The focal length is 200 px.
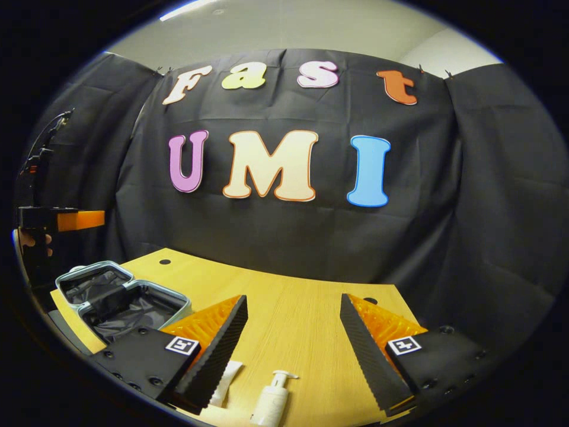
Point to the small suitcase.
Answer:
(121, 299)

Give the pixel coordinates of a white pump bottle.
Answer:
(271,403)

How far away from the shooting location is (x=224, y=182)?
2.571 feet

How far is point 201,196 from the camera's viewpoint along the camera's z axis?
812mm

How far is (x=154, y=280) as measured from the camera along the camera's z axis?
56.1cm

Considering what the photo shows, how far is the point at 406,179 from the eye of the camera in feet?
2.111

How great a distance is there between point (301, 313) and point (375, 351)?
52.4 centimetres

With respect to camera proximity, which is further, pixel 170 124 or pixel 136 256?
pixel 136 256

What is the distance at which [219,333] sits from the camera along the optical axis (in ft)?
0.285

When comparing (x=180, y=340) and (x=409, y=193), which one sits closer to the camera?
(x=180, y=340)

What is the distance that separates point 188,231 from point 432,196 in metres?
1.146

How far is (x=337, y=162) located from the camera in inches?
27.59

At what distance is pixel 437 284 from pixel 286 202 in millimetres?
891

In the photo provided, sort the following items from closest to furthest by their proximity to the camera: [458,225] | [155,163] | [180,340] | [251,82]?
1. [180,340]
2. [458,225]
3. [251,82]
4. [155,163]

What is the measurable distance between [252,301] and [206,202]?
1.723 ft

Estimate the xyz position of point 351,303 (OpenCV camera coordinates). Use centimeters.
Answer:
(5.1, 8.0, 12.4)

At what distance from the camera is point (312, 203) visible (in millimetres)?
737

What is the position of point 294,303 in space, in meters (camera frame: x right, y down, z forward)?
(0.031, 0.339, 0.564)

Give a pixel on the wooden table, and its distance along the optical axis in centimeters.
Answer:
(296, 314), 49.9 centimeters

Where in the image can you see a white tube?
(226, 379)

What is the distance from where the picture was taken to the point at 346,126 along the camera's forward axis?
26.90 inches
